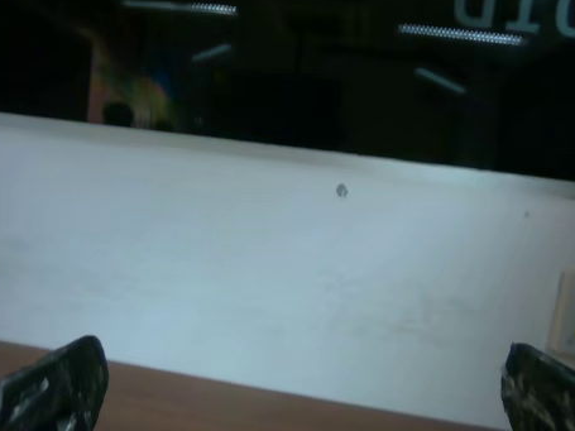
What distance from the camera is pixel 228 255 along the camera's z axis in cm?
65.9

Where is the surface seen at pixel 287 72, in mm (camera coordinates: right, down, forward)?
(1, -234, 671)

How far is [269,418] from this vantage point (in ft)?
1.91

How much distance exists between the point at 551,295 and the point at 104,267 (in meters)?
0.70

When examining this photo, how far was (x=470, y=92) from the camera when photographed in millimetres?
645

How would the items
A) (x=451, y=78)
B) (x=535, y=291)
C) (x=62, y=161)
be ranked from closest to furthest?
(x=535, y=291)
(x=451, y=78)
(x=62, y=161)

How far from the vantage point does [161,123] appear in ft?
2.29

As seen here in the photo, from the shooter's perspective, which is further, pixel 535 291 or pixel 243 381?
pixel 243 381

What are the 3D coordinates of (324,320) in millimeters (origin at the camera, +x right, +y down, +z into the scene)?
(58, 164, 643)

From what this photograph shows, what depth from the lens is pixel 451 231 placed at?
0.61 meters

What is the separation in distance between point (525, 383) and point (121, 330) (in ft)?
2.32

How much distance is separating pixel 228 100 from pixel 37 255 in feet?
1.36

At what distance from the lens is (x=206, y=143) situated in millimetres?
660

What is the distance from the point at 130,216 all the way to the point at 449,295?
518mm

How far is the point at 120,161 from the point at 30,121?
0.17m

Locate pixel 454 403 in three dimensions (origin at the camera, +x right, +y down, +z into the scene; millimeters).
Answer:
(259, 292, 622)

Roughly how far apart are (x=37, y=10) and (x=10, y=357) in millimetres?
577

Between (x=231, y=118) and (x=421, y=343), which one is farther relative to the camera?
(x=231, y=118)

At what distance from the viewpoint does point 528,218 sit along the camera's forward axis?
0.59m

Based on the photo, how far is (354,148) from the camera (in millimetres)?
671

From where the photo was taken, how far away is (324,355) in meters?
0.65

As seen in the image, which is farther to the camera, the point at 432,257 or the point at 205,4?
the point at 205,4

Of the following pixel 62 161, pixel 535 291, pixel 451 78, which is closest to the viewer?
pixel 535 291
